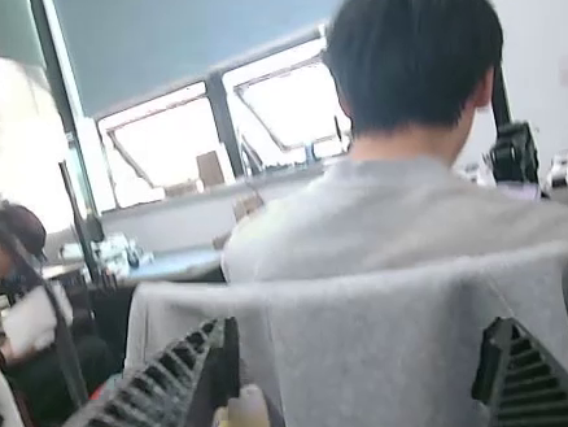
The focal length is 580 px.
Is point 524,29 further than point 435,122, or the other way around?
point 524,29

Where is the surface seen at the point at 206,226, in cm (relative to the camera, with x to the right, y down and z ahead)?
(-37.9, 6.4, 287.7)

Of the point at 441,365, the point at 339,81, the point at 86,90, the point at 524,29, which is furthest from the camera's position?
the point at 86,90

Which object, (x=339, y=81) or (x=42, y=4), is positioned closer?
(x=339, y=81)

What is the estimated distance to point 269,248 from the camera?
0.623 m

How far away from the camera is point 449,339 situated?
1.512 ft

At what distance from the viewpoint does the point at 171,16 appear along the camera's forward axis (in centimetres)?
275.3

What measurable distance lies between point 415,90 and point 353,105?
72 millimetres

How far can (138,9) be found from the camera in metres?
2.860

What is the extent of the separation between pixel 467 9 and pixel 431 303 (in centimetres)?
31.4

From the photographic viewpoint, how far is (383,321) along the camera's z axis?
48.3cm

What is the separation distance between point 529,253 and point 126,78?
2854mm

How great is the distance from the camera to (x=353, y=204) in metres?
0.592

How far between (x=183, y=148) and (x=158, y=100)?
0.853ft

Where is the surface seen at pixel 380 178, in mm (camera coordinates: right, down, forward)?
(99, -36, 597)

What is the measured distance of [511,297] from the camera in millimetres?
442

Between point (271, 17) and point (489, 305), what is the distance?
2.198 meters

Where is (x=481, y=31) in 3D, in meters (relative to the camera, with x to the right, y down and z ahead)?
(0.202, -0.185, 0.601)

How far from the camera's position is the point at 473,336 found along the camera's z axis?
45.4cm

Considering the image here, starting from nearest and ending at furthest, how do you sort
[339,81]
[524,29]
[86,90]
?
[339,81] → [524,29] → [86,90]

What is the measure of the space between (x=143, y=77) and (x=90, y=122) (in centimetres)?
48.7

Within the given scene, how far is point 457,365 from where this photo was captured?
0.462 meters

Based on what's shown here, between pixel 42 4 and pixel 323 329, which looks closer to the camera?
pixel 323 329
